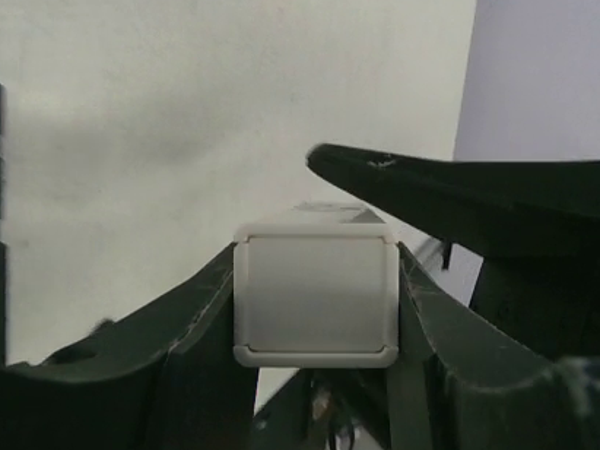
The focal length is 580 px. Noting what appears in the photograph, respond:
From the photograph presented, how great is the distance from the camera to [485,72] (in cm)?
70.0

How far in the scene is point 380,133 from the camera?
1.600 ft

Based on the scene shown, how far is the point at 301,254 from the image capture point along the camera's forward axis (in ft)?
0.323

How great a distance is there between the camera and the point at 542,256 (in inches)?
7.05

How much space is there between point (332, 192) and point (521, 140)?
0.382m

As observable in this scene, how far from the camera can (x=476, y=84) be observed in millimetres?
710

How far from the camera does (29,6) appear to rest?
190 millimetres

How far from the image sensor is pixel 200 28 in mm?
263

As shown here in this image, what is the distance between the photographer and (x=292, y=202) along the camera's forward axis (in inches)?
15.19

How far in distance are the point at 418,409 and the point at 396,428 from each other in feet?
0.110

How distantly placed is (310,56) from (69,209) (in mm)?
186

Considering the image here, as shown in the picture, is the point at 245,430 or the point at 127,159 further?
the point at 127,159

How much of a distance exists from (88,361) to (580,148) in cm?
70.9

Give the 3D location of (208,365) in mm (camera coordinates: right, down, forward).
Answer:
(-14, 22, 92)

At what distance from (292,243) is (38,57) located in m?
0.147

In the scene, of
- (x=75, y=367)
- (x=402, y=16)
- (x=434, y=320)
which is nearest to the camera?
(x=75, y=367)

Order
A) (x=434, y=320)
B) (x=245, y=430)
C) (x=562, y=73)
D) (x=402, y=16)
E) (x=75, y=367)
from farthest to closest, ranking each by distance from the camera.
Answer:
(x=562, y=73)
(x=402, y=16)
(x=245, y=430)
(x=434, y=320)
(x=75, y=367)

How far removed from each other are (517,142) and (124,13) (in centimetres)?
59.6

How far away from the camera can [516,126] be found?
702mm

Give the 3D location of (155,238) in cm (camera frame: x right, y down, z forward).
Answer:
(-6.8, 0.6, 27.8)

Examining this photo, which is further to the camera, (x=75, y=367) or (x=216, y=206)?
(x=216, y=206)

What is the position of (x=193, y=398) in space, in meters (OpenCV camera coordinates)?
(-0.015, 0.024, 0.085)
